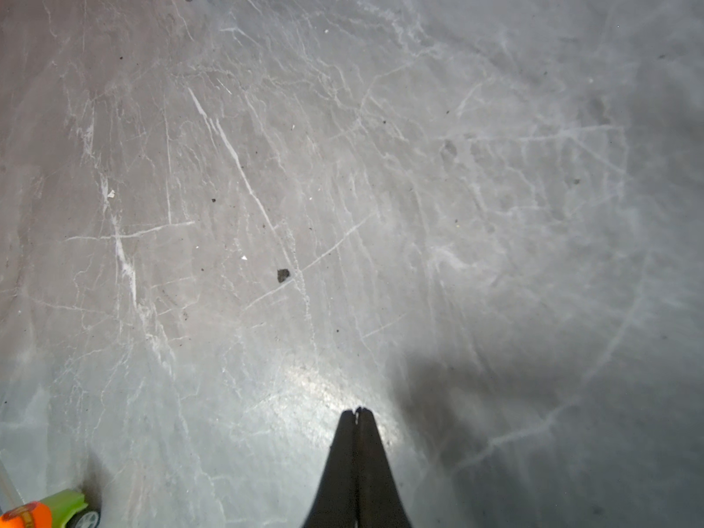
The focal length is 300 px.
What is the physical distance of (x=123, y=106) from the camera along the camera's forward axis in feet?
0.740

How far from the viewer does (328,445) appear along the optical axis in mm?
126

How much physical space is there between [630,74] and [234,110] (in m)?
0.187

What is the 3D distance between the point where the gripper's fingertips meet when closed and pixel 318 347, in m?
0.043

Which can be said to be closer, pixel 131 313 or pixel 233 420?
pixel 233 420

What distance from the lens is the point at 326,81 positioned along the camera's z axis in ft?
0.501

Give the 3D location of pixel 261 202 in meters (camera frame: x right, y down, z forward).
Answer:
(-0.049, -0.031, 0.159)

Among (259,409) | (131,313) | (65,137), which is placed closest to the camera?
(259,409)

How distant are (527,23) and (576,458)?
0.150 metres

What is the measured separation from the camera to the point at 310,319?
13.7 cm

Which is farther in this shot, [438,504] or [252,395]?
[252,395]

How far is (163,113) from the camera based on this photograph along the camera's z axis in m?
0.205

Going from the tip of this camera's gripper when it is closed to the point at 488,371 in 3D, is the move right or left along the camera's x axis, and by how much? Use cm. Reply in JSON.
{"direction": "right", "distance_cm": 4.8}

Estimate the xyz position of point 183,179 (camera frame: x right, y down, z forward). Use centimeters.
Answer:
(-10.6, -5.0, 18.6)

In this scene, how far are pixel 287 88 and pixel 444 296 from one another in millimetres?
134

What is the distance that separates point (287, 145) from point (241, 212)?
0.043m

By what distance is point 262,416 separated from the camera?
5.53 inches

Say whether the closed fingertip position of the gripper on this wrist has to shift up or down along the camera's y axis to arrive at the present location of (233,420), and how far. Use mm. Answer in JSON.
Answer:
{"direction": "down", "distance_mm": 23}

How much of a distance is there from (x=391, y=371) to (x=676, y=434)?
3.35 inches

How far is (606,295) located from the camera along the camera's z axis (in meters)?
0.096

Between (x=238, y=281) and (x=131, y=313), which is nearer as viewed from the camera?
(x=238, y=281)

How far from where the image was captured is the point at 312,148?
150 mm

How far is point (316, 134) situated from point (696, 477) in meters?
0.178

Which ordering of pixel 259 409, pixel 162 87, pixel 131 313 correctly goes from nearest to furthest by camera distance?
pixel 259 409, pixel 131 313, pixel 162 87

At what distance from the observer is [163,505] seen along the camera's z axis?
0.511 feet

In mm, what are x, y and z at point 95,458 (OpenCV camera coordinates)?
(-152, 108, 181)

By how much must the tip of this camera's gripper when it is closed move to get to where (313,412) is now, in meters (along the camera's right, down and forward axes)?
(-0.017, 0.012, 0.035)
